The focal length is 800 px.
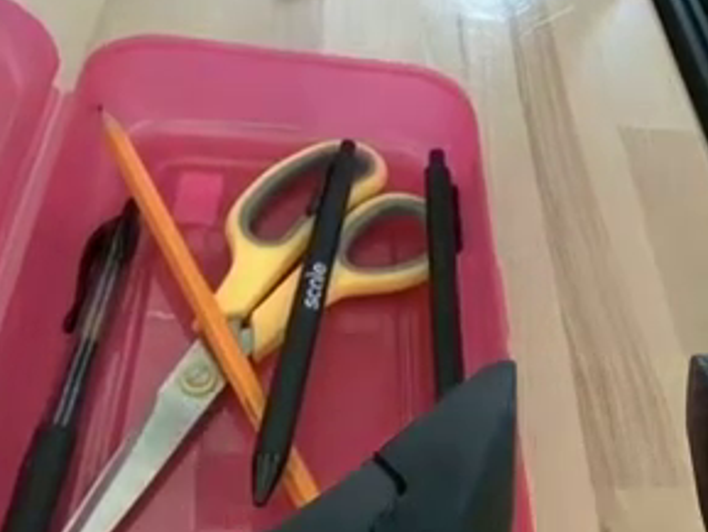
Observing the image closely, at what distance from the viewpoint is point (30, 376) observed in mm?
247

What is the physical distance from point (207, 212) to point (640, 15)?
0.897 feet

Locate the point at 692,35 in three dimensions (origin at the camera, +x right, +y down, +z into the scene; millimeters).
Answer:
(187, -128, 413)

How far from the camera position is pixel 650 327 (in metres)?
0.288

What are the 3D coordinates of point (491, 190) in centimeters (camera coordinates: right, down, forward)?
(5.7, -3.1, 32.5)

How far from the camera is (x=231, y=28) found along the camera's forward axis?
1.218ft

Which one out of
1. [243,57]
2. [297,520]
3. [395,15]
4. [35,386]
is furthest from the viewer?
[395,15]

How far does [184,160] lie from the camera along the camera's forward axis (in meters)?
0.316

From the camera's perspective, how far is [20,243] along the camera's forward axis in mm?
249

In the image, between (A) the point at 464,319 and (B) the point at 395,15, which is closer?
(A) the point at 464,319

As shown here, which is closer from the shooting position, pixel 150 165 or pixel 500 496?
pixel 500 496

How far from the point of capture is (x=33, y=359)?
0.820ft

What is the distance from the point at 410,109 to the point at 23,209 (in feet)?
0.457

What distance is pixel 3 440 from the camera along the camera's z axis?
23.1 centimetres

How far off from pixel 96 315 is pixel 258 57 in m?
0.110

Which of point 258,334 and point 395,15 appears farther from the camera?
point 395,15

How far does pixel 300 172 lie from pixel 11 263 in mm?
103

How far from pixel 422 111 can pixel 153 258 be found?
0.114 m

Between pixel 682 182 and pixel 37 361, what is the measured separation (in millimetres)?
264

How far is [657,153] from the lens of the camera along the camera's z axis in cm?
35.2

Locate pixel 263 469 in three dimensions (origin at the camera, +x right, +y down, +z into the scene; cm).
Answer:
(-2.3, 5.5, 22.3)

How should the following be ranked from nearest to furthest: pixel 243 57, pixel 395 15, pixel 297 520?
pixel 297 520
pixel 243 57
pixel 395 15

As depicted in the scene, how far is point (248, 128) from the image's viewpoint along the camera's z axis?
32.2 centimetres
